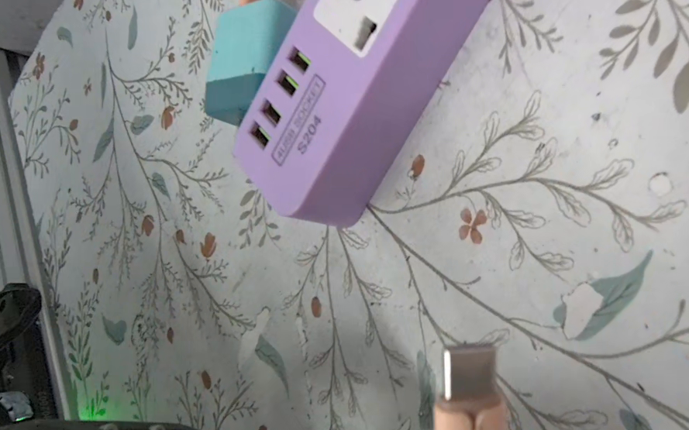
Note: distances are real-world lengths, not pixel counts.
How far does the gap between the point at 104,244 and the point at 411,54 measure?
0.813 ft

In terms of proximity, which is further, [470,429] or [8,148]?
[8,148]

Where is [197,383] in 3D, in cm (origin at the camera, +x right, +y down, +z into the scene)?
(-6.7, 7.7, 27.7)

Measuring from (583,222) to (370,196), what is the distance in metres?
0.09

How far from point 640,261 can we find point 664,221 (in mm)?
13

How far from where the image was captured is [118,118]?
0.36 metres

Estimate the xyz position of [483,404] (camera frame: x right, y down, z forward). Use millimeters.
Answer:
(21, 26, 73)

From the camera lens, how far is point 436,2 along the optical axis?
17.2 cm

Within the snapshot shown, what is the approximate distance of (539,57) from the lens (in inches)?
6.61

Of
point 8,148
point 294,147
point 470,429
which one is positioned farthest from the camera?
point 8,148

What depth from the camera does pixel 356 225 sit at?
21.7cm

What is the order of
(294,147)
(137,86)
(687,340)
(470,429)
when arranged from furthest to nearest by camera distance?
(137,86), (294,147), (687,340), (470,429)

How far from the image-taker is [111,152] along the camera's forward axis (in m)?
0.36

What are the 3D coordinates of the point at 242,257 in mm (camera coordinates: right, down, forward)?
(-45, 19, 265)

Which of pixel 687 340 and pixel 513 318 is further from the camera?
pixel 513 318

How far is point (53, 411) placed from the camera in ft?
1.20

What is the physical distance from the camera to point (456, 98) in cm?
19.0

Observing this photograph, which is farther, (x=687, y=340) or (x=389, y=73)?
(x=389, y=73)

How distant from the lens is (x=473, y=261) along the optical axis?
17.7cm

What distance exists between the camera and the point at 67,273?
383 mm

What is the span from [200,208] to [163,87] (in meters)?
0.08

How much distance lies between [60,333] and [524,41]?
33.6 cm

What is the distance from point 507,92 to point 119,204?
255 mm
